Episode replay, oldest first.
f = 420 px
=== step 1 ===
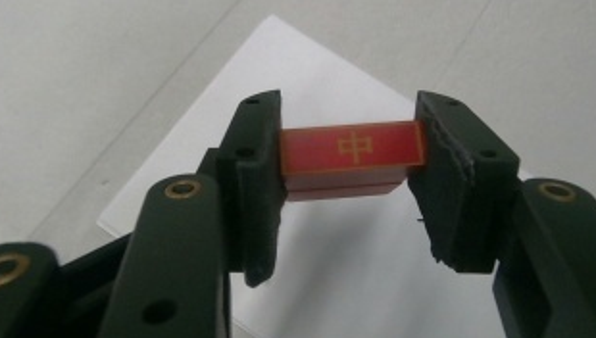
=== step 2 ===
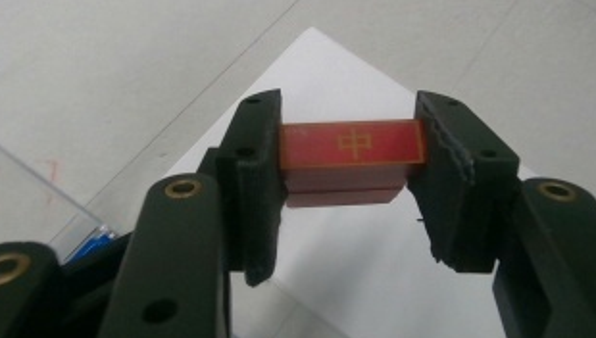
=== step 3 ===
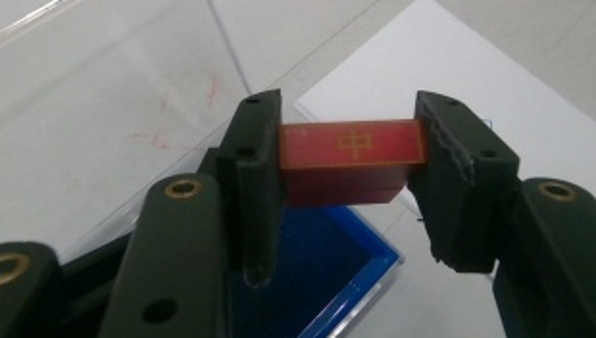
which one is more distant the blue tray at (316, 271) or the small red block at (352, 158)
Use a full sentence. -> Measured from the camera, the farther of the blue tray at (316, 271) and the small red block at (352, 158) is the blue tray.
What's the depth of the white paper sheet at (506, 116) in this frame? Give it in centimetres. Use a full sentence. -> The distance from the camera to the white paper sheet at (506, 116) comes out to 21.1 cm.
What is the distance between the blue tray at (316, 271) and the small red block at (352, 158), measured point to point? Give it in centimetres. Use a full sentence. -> The distance separating the blue tray at (316, 271) and the small red block at (352, 158) is roughly 8.2 cm.
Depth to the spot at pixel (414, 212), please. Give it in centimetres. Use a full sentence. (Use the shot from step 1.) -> Seen from the camera, the spot at pixel (414, 212) lies at a depth of 15.5 cm.
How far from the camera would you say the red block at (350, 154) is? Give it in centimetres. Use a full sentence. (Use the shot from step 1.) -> In camera coordinates, the red block at (350, 154) has a depth of 9.8 cm.
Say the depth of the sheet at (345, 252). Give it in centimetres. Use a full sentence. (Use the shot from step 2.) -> Measured from the camera, the sheet at (345, 252) is 16.7 cm away.
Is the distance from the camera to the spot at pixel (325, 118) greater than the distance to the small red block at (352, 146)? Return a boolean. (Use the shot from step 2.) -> true
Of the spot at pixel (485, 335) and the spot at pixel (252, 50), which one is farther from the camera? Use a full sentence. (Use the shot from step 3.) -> Between the spot at pixel (485, 335) and the spot at pixel (252, 50), the one that lies farther from the camera is the spot at pixel (252, 50).
